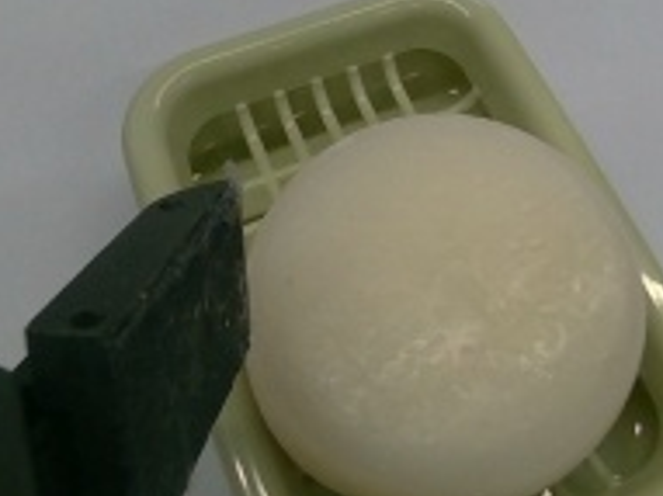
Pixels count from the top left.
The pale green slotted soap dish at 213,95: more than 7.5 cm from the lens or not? yes
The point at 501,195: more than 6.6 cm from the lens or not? yes
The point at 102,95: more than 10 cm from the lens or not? yes
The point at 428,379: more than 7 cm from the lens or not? yes
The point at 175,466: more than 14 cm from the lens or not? no
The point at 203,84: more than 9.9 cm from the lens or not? yes
